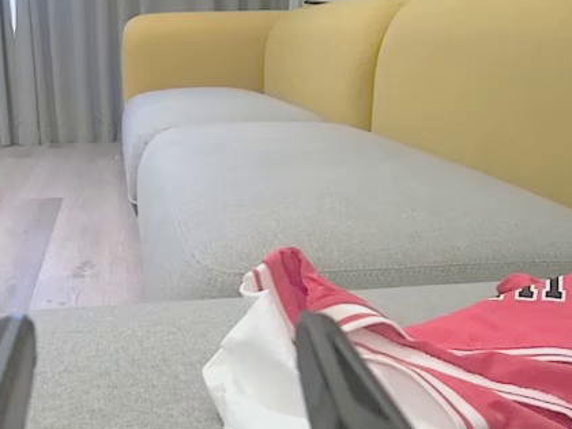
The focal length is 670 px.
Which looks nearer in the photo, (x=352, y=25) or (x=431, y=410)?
(x=431, y=410)

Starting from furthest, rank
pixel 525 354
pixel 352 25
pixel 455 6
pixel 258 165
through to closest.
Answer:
1. pixel 352 25
2. pixel 455 6
3. pixel 258 165
4. pixel 525 354

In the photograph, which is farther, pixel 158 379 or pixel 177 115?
pixel 177 115

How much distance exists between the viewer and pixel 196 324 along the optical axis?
459 millimetres

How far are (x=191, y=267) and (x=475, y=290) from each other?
0.329m

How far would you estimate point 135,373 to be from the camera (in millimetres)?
378

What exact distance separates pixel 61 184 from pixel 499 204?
204.7 cm

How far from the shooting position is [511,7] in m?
1.271

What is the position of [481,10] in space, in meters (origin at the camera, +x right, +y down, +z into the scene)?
(0.357, -0.378, 1.370)

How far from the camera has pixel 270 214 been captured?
84.2cm

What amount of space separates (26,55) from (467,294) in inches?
137.25

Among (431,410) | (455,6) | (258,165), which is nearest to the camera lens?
(431,410)

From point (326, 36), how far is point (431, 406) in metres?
1.954

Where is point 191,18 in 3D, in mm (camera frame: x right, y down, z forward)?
(-404, -830, 2892)

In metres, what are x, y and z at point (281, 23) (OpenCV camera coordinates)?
(-0.027, -0.752, 2.770)

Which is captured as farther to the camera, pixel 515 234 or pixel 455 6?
pixel 455 6

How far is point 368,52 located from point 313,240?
3.914 feet

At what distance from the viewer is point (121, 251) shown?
1.833m

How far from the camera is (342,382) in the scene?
9.1cm

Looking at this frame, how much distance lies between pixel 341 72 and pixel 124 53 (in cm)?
127.8

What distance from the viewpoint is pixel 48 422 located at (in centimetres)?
32.3

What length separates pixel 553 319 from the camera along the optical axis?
0.410m

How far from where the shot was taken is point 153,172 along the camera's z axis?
131.6cm
